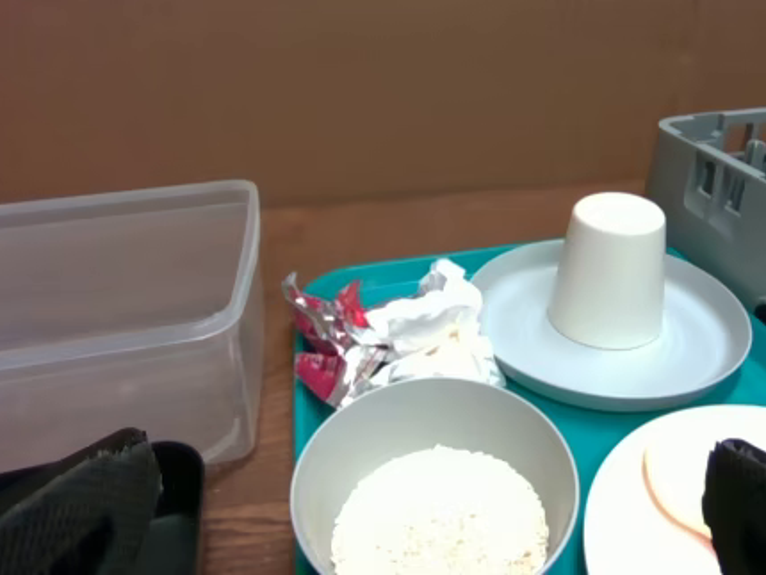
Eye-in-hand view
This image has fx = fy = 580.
Input: What is the fingertip distance to the small pale ceramic bowl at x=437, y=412? Answer in a sentence.
Output: The distance separating the small pale ceramic bowl from the fingertips is 207mm.
Input: so is the white plate at x=635, y=542 left of the tool tip or what
Output: No.
Input: Up or down, in the image from the gripper's camera, to point the fingers at the white plate at x=635, y=542? Answer in a sentence.
Output: Seen from the hand camera, aiming at the white plate at x=635, y=542 calls for a shift down.
